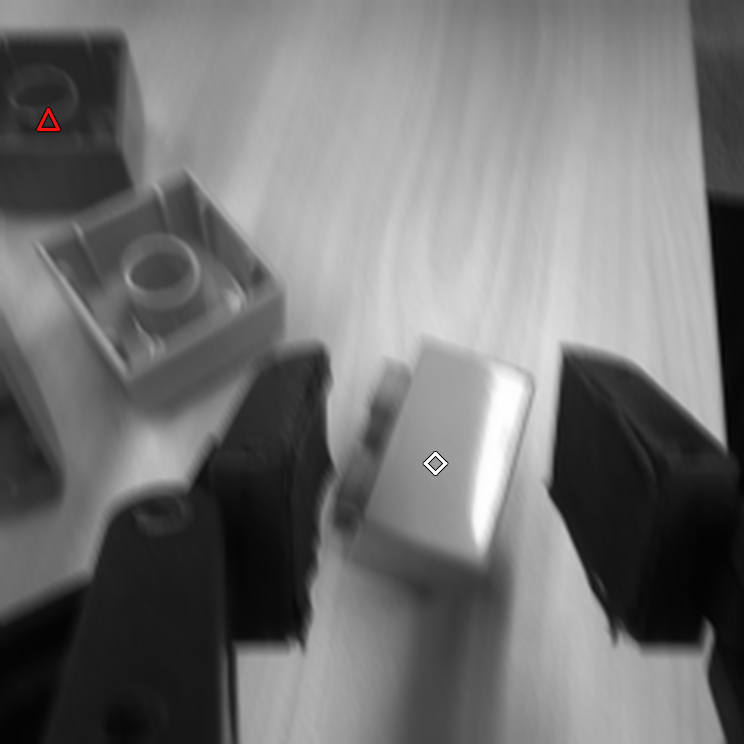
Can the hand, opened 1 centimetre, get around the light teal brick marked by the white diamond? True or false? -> false
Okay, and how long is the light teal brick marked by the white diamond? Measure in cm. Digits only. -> 4.0
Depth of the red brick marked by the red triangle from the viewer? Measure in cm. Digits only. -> 13.1
